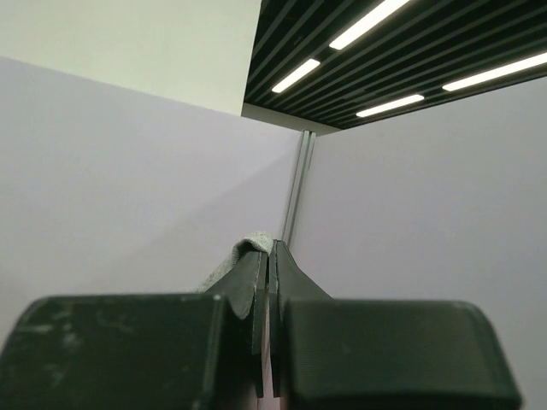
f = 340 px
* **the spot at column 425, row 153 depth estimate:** 1.8 feet
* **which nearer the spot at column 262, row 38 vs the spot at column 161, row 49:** the spot at column 161, row 49
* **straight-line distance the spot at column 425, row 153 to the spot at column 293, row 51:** 9.9 feet
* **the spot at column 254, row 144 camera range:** 2.9 feet
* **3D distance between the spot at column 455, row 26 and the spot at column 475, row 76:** 2.2 feet
